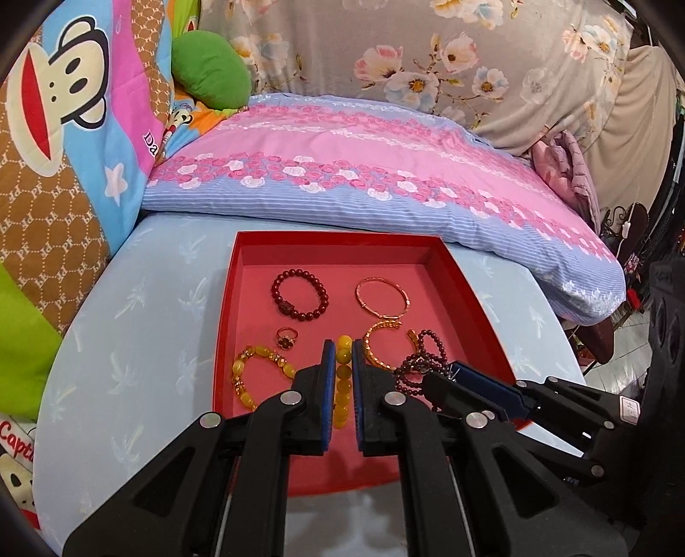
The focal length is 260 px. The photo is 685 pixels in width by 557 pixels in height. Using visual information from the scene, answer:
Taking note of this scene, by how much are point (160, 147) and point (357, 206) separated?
0.388 m

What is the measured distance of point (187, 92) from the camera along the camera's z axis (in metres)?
0.507

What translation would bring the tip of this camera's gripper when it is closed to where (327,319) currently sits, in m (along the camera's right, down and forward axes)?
(-0.015, 0.007, 0.129)

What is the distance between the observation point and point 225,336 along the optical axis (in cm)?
19.1

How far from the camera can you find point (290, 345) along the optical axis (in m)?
0.229

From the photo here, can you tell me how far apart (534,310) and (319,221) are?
34.4cm

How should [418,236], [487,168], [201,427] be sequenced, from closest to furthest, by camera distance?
[201,427] < [418,236] < [487,168]

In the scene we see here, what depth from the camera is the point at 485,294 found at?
320mm

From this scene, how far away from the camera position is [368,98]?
884 mm

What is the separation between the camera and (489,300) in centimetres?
31.3

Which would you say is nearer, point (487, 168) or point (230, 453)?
point (230, 453)

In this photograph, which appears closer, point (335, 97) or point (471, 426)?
point (471, 426)

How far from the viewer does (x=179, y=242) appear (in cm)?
30.6

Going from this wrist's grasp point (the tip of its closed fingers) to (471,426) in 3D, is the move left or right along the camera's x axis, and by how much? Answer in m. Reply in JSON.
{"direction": "right", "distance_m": 0.038}

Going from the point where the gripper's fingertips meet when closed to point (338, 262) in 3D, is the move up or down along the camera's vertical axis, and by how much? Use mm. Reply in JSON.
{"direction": "up", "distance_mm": 54}

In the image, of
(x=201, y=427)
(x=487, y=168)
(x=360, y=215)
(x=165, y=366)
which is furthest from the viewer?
(x=487, y=168)

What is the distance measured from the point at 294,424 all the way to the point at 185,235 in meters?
0.336

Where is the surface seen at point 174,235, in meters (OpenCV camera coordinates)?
(-0.237, -0.061, 0.313)

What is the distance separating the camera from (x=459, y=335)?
26.4cm

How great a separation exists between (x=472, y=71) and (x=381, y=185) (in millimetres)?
858

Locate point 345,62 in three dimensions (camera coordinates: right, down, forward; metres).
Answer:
(0.011, -0.813, 0.748)

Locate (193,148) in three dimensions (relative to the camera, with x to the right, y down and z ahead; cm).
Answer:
(-30.9, -26.9, 43.4)

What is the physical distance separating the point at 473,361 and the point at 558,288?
0.367 meters

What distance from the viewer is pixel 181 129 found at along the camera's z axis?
1.413 ft

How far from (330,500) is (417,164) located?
0.587m

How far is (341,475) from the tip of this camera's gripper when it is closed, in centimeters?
12.0

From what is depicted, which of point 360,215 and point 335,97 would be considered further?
point 335,97
